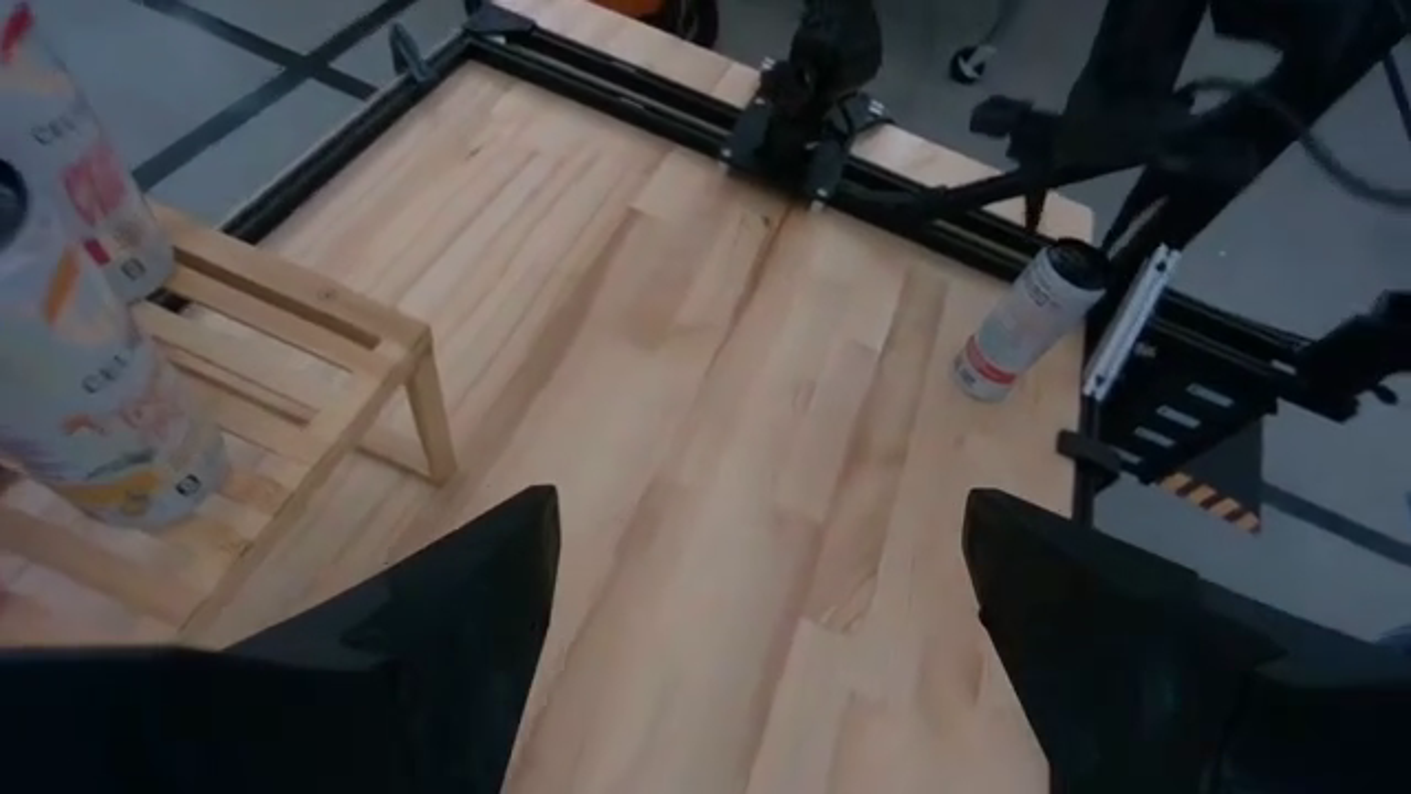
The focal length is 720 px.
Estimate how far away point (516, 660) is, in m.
0.09
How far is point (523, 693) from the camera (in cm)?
9.1
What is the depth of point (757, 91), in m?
0.80
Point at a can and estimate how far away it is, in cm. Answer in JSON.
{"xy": [111, 437], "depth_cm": 24.8}
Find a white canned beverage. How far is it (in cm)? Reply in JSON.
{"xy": [1061, 285], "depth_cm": 53.9}
